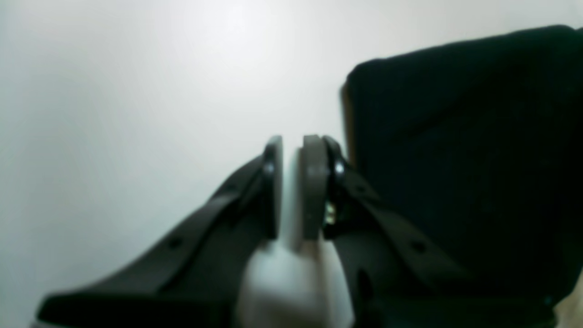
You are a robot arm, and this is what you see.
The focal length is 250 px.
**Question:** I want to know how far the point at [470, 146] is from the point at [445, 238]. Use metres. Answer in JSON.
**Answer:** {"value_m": 0.054}

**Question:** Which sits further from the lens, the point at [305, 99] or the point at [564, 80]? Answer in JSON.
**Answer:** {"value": "point at [564, 80]"}

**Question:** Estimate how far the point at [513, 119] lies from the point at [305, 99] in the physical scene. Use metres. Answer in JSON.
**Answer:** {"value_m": 0.127}

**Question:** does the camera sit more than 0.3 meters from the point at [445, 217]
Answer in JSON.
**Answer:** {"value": false}

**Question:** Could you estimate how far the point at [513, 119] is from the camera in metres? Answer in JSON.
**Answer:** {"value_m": 0.145}

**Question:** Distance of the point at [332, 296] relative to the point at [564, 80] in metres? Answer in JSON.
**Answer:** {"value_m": 0.191}

